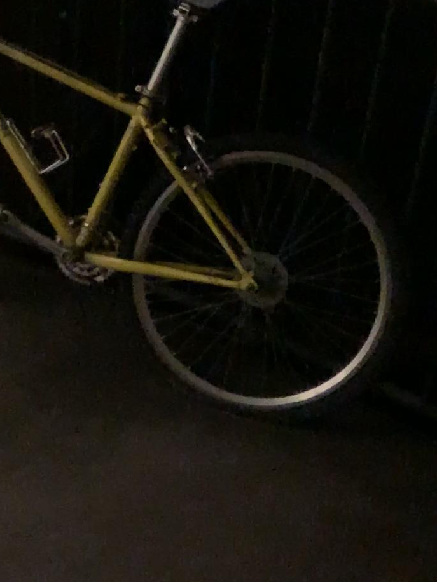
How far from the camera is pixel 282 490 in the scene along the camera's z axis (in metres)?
2.08

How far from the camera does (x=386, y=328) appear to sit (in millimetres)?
2201

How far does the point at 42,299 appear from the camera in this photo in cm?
258

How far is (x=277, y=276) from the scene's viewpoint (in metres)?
2.28

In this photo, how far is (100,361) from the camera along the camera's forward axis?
93.9 inches

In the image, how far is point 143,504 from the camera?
6.61 ft

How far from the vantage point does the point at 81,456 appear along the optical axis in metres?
2.11

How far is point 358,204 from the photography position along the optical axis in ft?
7.05

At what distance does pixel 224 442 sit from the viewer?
2.19 metres
